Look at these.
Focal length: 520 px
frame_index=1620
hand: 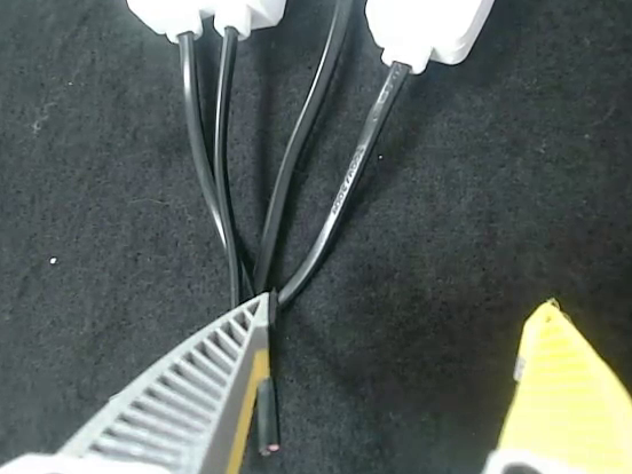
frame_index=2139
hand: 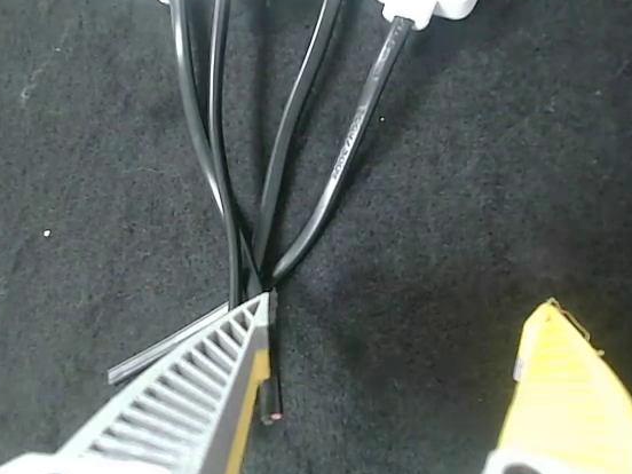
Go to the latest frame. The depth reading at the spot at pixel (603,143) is 13.1cm.
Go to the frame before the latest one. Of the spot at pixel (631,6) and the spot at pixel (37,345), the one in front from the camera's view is the spot at pixel (631,6).
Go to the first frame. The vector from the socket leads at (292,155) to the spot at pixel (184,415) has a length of 8.8cm.
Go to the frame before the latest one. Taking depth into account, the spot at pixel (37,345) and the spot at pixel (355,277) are 11.3cm apart.
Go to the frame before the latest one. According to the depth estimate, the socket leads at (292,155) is 15.7cm from the camera.
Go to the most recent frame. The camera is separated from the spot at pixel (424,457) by 13.7cm.
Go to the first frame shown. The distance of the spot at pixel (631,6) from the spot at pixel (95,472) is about 16.3cm.
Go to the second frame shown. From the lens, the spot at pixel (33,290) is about 17.5cm away.
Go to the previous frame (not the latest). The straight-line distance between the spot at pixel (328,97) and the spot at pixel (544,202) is 6.9cm.
